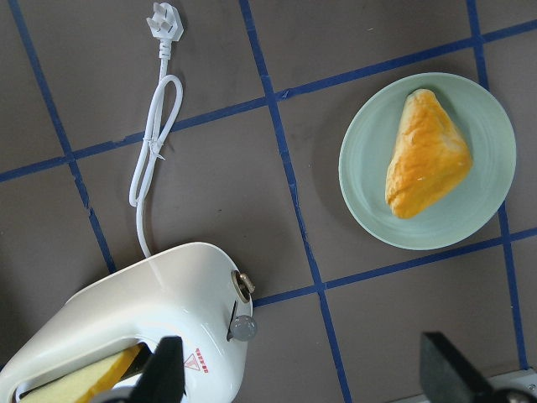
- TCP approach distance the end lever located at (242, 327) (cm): 18.4
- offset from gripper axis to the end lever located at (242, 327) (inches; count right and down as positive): [-1.5, 2.9]
